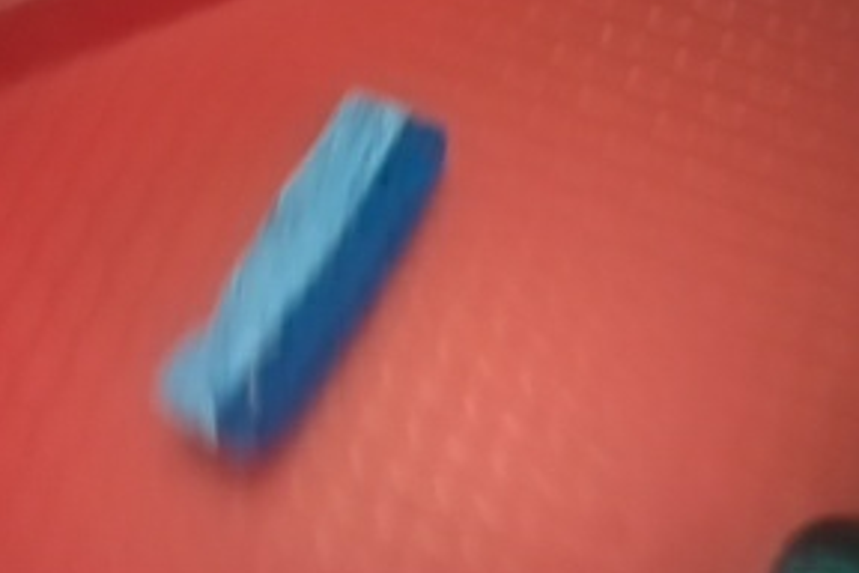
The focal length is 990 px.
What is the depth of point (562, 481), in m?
0.188
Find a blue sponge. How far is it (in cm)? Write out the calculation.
Location: (243, 377)
Endpoints: (202, 436), (414, 118)
Apparent size = sqrt((414 - 202)^2 + (436 - 118)^2) = 382 px
Real size ≈ 7.3 cm
Depth = focal length * real size / apparent size = 990 * 7.3 / 382 = 18.9 cm
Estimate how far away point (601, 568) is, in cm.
18.4
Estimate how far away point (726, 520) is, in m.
0.187
